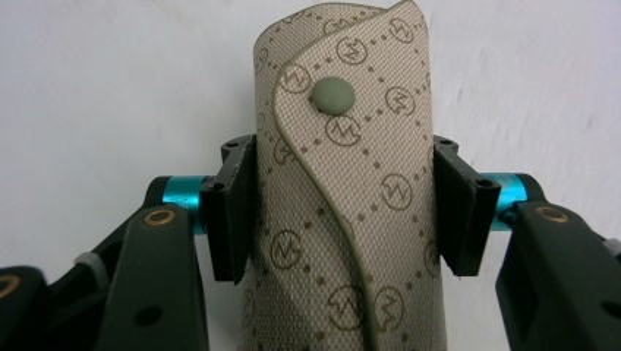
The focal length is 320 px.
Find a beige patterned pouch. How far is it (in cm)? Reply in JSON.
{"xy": [343, 281], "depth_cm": 7.0}
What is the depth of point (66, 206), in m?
0.112
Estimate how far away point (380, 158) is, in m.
0.078
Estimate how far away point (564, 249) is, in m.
0.061
